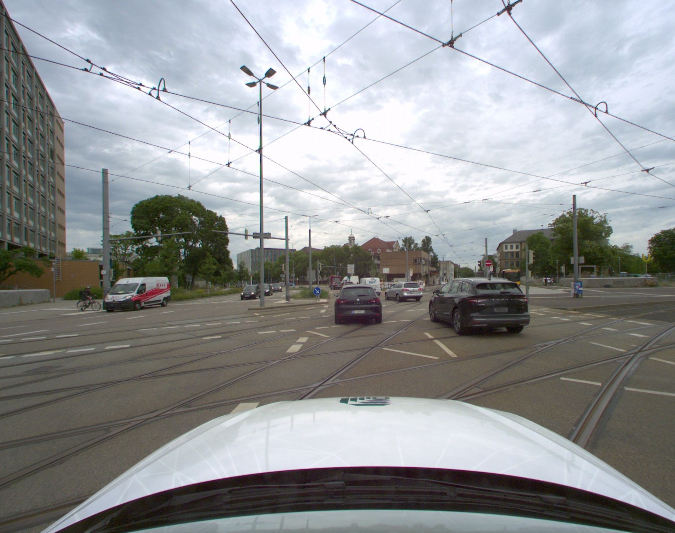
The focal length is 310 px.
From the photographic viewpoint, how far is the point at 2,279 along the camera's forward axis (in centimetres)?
3804

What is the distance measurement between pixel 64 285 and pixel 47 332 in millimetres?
41590

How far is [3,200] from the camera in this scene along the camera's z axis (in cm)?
4370

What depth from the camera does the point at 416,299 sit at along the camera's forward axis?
77.0ft

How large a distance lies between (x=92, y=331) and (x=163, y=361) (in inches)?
273

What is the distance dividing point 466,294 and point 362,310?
358cm

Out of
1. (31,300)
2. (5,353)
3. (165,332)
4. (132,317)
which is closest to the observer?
(5,353)

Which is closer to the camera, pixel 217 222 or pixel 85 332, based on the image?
pixel 85 332

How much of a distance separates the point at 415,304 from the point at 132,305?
2003cm

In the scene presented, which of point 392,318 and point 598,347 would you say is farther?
point 392,318

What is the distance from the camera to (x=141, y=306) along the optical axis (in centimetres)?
2363

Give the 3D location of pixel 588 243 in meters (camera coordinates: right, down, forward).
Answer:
(65.68, -6.04, 75.18)

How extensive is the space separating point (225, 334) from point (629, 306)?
1917cm

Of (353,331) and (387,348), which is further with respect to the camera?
(353,331)

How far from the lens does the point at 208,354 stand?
6.82 meters

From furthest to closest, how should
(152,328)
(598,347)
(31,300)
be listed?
(31,300), (152,328), (598,347)

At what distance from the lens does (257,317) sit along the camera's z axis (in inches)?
550

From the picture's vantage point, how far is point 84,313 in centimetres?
2285

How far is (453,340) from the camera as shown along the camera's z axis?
731 cm

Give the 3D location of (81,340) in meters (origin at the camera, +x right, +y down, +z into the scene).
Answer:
(-7.33, 2.12, 9.37)

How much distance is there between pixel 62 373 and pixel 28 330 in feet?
32.2

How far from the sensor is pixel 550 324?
373 inches

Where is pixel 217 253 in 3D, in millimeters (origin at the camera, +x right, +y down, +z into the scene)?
(-24615, -2663, 66255)
